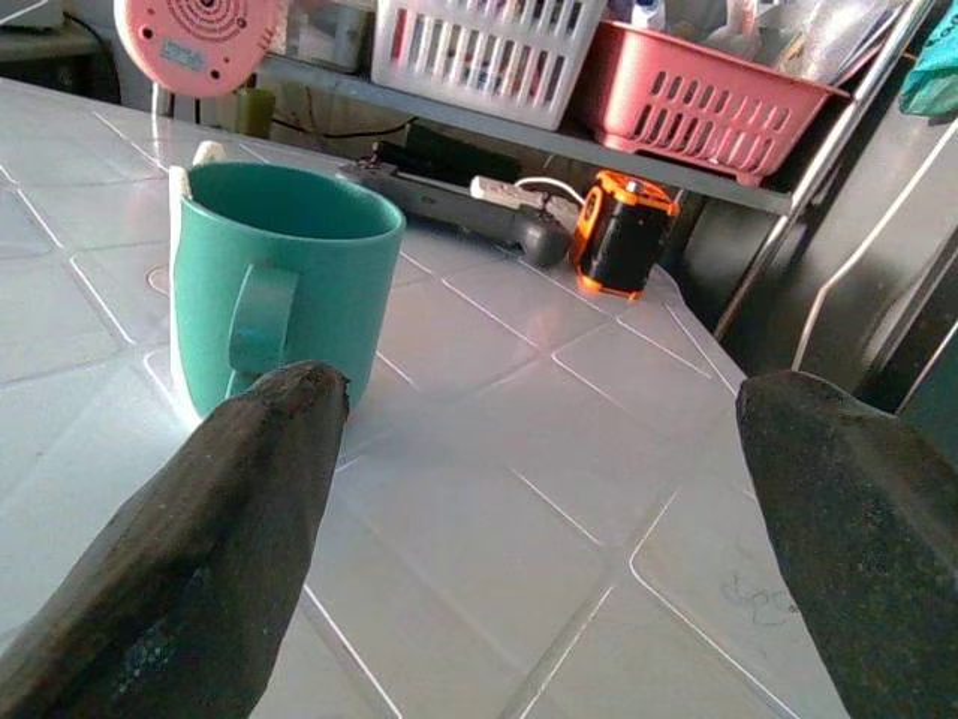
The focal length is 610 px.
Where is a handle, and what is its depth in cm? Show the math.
Position in the image: (267, 291)
Opposite edges: (231, 329), (285, 339)
Span in the image = sqrt((285 - 231)^2 + (339 - 329)^2) = 55 px
True span ≈ 1.5 cm
Depth = focal length * true span / span in the image = 610 * 1.5 / 55 = 16.6 cm
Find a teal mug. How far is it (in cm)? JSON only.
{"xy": [285, 253], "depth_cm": 18.6}
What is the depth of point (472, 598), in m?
0.205
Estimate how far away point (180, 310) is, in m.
0.210
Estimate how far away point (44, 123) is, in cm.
52.7
